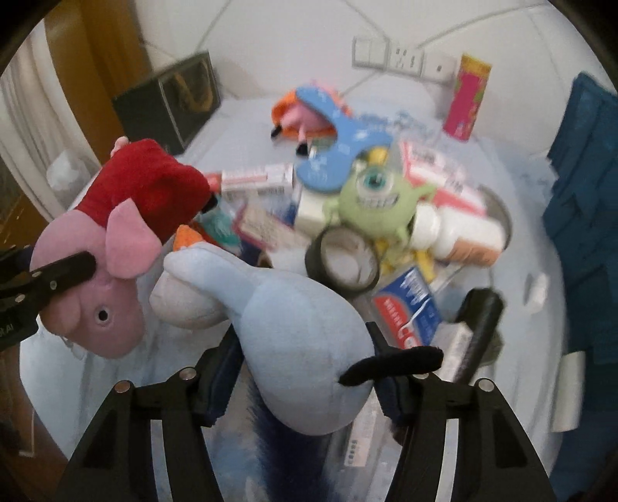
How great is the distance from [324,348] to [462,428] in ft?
0.196

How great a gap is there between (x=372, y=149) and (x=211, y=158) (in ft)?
0.898

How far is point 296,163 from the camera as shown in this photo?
13.51 inches

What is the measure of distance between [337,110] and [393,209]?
0.762ft

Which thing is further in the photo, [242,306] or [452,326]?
[452,326]

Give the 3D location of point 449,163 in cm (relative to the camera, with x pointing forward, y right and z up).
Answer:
(21.4, 16.4, 11.2)

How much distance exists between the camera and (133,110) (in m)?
0.285

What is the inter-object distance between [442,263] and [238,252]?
214 millimetres

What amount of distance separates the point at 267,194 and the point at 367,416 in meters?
0.273

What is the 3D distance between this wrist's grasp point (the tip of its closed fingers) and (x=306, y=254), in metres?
0.055

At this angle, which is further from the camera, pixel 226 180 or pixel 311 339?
pixel 226 180

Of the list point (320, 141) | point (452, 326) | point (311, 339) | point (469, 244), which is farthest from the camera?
point (320, 141)

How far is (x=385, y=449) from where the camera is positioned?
0.491ft

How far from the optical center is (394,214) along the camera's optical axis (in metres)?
0.172

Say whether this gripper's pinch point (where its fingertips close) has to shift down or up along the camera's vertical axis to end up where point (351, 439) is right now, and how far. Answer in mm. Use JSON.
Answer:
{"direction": "down", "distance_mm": 94}

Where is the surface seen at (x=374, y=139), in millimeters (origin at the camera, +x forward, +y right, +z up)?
(280, 96, 166)

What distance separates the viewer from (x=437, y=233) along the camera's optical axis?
0.600 feet

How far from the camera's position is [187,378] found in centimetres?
7.1

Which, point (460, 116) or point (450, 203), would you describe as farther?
point (460, 116)

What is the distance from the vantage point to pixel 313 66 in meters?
0.442

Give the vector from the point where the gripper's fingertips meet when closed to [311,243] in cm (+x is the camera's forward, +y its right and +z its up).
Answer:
(3.5, 0.5, 5.0)

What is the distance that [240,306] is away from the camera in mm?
90

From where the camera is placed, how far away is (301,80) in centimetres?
48.3

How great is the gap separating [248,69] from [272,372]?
70.2 cm

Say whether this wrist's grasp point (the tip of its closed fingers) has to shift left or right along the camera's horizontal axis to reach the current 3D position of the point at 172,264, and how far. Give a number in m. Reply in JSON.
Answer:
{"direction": "left", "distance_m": 0.060}

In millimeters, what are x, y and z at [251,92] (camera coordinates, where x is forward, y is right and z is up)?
(534, -147, 483)

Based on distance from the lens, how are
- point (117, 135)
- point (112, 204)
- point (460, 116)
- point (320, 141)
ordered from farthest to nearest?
point (117, 135) → point (460, 116) → point (320, 141) → point (112, 204)
